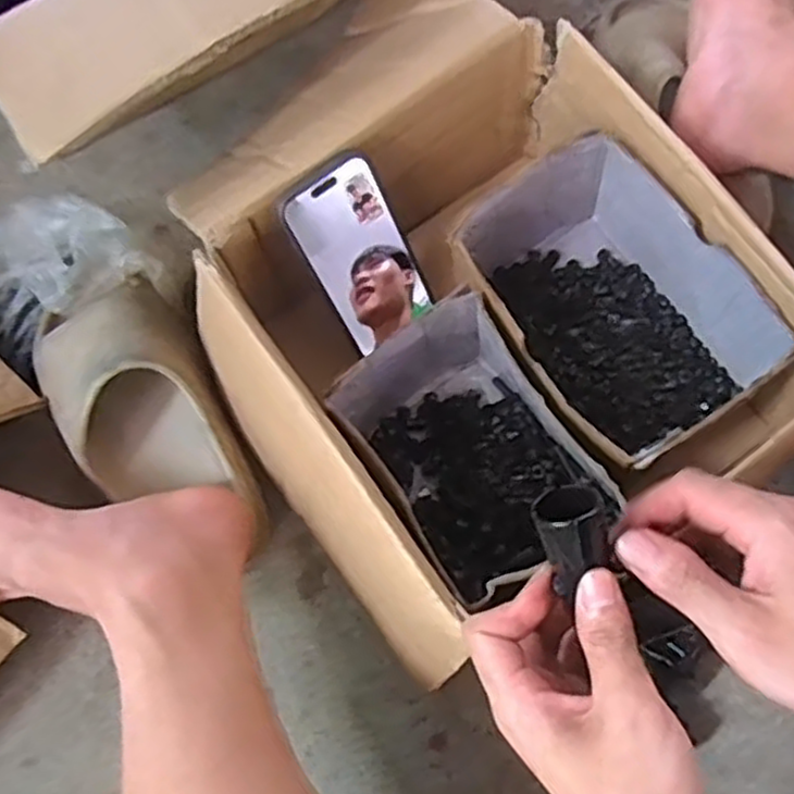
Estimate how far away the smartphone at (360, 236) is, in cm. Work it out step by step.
Edge pixels: (322, 166), (413, 318)
Physical size across the line of sight ≈ 12.4 cm
Size in the image = √((413 − 322)² + (318 − 166)²) = 177 px
Focal length ≈ 800 px
Depth = focal length × physical size ÷ size in the image = 800 × 12.4 ÷ 177 = 56.0 cm
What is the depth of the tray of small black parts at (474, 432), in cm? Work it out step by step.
Edge pixels: (383, 343), (542, 562)
Physical size across the line of sight ≈ 18.5 cm
Size in the image = √((542 − 383)² + (562 − 343)²) = 271 px
Depth = focal length × physical size ÷ size in the image = 800 × 18.5 ÷ 271 = 54.6 cm
